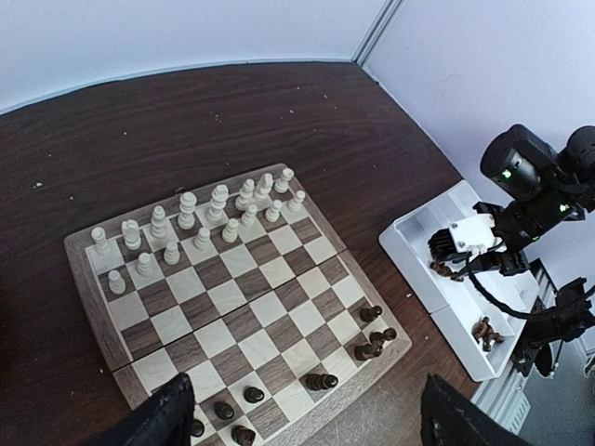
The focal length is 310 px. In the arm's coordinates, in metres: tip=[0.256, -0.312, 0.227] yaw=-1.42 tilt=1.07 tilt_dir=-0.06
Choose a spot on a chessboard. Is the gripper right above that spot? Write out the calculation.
Chessboard: pixel (257, 310)
Going straight down, the gripper lands at: (231, 407)
Offset right in the picture ≈ 0.019 m
Offset up in the picture ≈ 0.096 m
Picture right, in the arm's axes = (cos(yaw), sin(yaw)) = (cos(-1.42), sin(-1.42)) = (0.150, -0.989)
Picture up, in the arm's axes = (-sin(yaw), cos(yaw)) = (0.989, 0.150)
Move = offset right × picture right + offset up × picture up = 0.019 × (0.150, -0.989) + 0.096 × (0.989, 0.150) = (0.098, -0.004) m
Target = tip + move = (0.256, -0.312) + (0.098, -0.004) = (0.354, -0.316) m
Length of the move = √(0.098² + (-0.004)²) = 0.098 m
Lined up (within 0.02 m)? 0.098 ≥ 0.02, so no
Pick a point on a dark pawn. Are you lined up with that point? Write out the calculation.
Dark pawn: pixel (314, 381)
Going straight down, the gripper lands at: (231, 407)
Offset right in the picture ≈ 0.075 m
Offset up in the picture ≈ 0.030 m
Picture right, in the arm's axes = (cos(yaw), sin(yaw)) = (cos(-1.42), sin(-1.42)) = (0.150, -0.989)
Picture up, in the arm's axes = (-sin(yaw), cos(yaw)) = (0.989, 0.150)
Move = offset right × picture right + offset up × picture up = 0.075 × (0.150, -0.989) + 0.030 × (0.989, 0.150) = (0.041, -0.070) m
Target = tip + move = (0.256, -0.312) + (0.041, -0.070) = (0.297, -0.382) m
Length of the move = √(0.041² + (-0.070)²) = 0.081 m
Lined up (within 0.02 m)? 0.081 ≥ 0.02, so no
